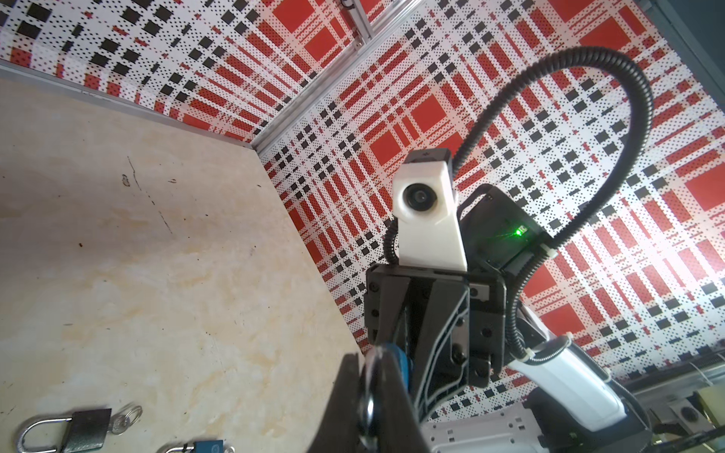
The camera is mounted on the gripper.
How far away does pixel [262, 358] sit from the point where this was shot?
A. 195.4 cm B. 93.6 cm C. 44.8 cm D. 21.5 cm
C. 44.8 cm
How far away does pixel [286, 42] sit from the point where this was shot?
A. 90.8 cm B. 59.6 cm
B. 59.6 cm
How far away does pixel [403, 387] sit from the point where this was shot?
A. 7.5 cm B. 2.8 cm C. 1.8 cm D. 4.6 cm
A. 7.5 cm
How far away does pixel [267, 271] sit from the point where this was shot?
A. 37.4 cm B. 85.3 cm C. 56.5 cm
C. 56.5 cm
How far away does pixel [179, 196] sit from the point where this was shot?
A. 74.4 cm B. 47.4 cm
B. 47.4 cm
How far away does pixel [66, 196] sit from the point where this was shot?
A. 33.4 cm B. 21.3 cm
A. 33.4 cm
